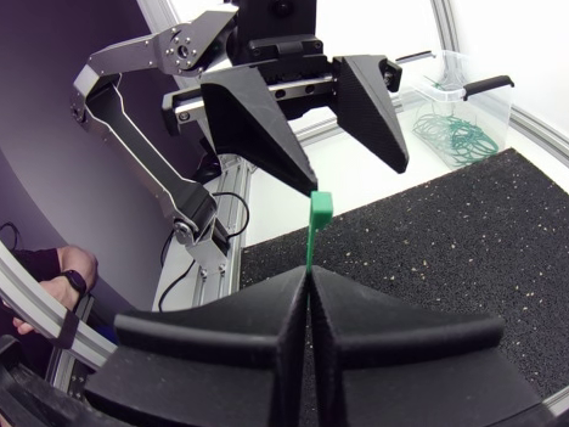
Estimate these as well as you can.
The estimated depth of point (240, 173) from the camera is 73.3 centimetres.
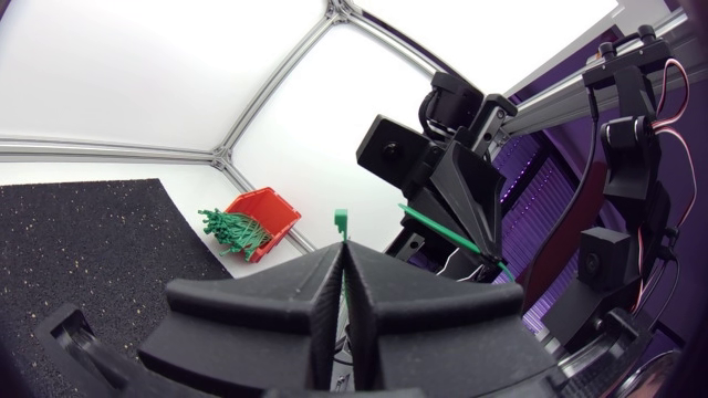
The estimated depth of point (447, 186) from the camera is 13.9 centimetres.
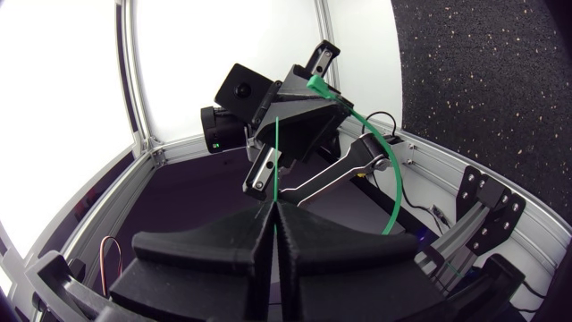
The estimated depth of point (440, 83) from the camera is 30.3 centimetres.
